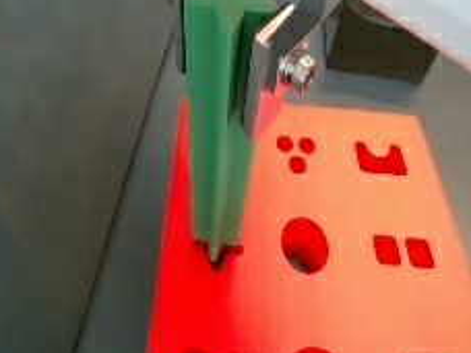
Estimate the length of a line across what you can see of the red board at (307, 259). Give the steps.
Physical size ~ 22.7 cm
Edges: (162, 259), (465, 259)
Apparent size = 465 - 162 = 303 px
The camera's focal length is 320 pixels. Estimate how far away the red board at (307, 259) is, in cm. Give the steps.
Depth = focal length * physical size / apparent size = 320 * 22.7 / 303 = 24.0 cm
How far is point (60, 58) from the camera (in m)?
0.297
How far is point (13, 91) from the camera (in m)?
0.257
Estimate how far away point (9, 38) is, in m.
0.264
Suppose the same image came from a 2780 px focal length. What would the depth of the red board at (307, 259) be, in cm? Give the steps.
Depth = focal length * physical size / apparent size = 2780 * 22.7 / 303 = 208.3 cm
